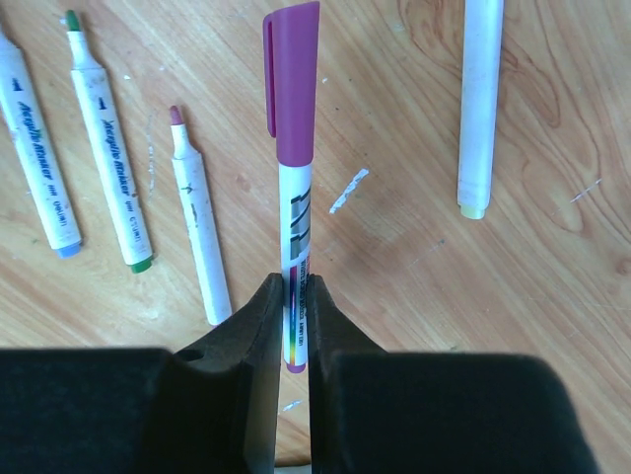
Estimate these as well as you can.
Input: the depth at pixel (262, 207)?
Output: Depth: 17.9cm.
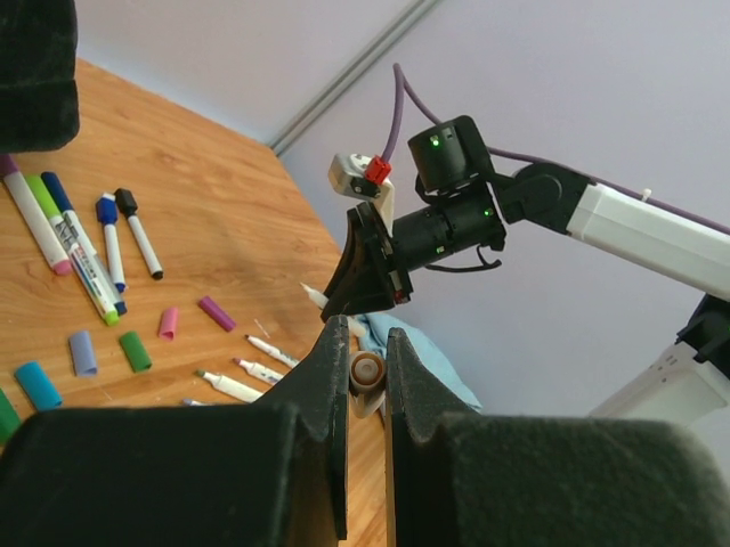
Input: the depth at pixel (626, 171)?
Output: Depth: 75.0cm.
